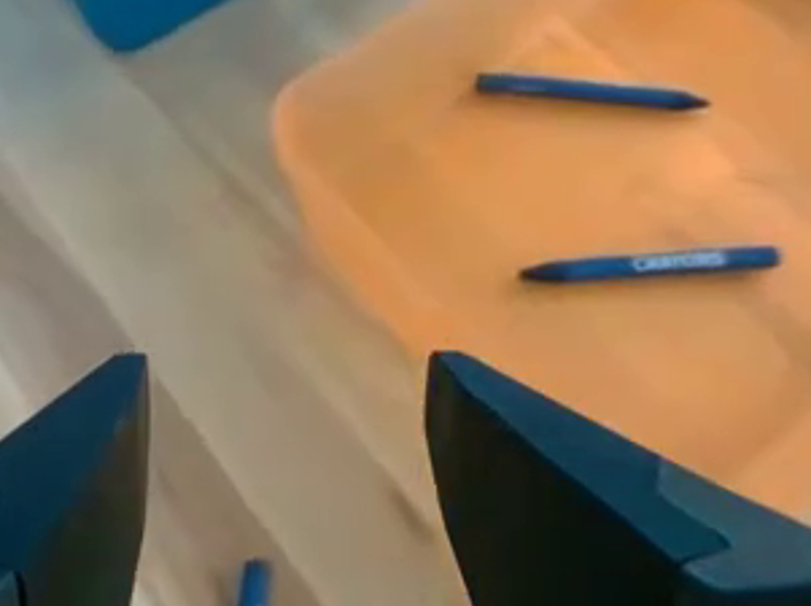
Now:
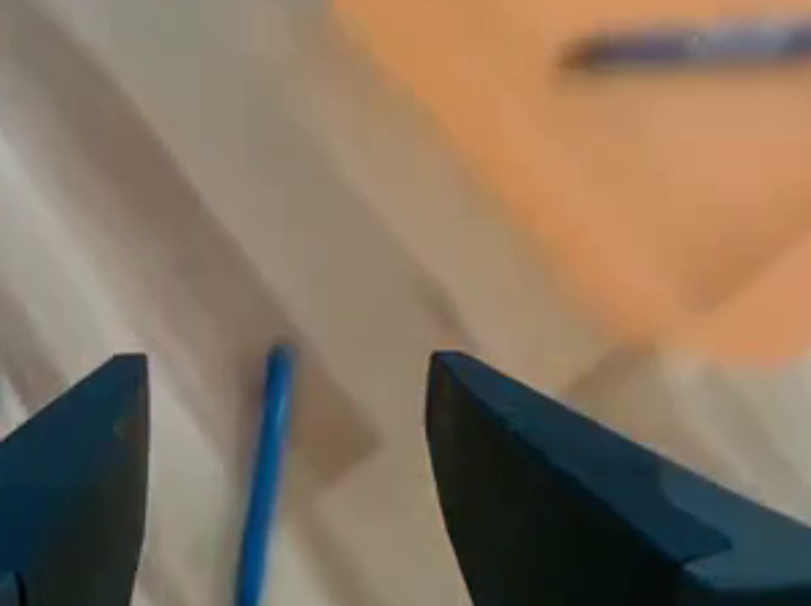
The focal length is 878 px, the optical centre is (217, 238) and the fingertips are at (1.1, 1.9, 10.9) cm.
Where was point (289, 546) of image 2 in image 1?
out of view
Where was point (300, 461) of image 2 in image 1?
out of view
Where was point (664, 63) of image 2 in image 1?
[612, 279]
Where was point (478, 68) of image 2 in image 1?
[438, 286]
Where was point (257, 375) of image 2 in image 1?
[233, 593]
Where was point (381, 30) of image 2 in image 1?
[347, 256]
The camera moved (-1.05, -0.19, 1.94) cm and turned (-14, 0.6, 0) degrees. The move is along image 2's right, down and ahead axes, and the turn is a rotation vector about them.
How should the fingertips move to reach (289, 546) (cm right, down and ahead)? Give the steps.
In image 1: out of view, so can't triangulate
Depth ≈ 26.9 cm
Right of the camera = (x - centre x) × depth / focal length = (289 - 217) × 26.9 / 878 = 2.2 cm
Down from the camera = (y - centre y) × depth / focal length = (546 - 238) × 26.9 / 878 = 9.4 cm
From the fingertips = (right, down, depth) - fingertips = (2.2, 9.4, 26.9) - (1.1, 1.9, 10.9) = (1.1, 7.5, 16.0) cm
Would closing now pinch that exact spot? no
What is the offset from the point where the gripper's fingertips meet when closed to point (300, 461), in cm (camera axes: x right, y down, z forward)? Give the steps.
In image 1: out of view, so can't triangulate
Depth ≈ 27.5 cm
Right of the camera = (x - centre x) × depth / focal length = (300 - 217) × 27.5 / 878 = 2.6 cm
Down from the camera = (y - centre y) × depth / focal length = (461 - 238) × 27.5 / 878 = 7.0 cm
From the fingertips = (right, down, depth) - fingertips = (2.6, 7.0, 27.5) - (1.1, 1.9, 10.9) = (1.5, 5.1, 16.6) cm
Would closing now pinch that exact spot? no
